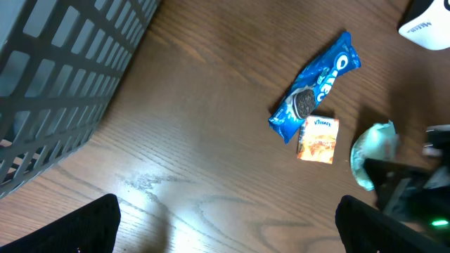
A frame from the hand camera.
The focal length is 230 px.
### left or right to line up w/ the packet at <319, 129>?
Right

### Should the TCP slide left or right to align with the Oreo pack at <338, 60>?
Right

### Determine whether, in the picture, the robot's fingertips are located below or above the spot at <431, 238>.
Above

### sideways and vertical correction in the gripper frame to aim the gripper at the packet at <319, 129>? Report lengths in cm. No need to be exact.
Right by 15 centimetres, then down by 9 centimetres

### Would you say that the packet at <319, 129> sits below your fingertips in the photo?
No

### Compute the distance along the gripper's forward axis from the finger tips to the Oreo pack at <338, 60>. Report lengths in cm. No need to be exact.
28 centimetres

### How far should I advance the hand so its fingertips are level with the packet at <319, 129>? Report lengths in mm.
250 millimetres

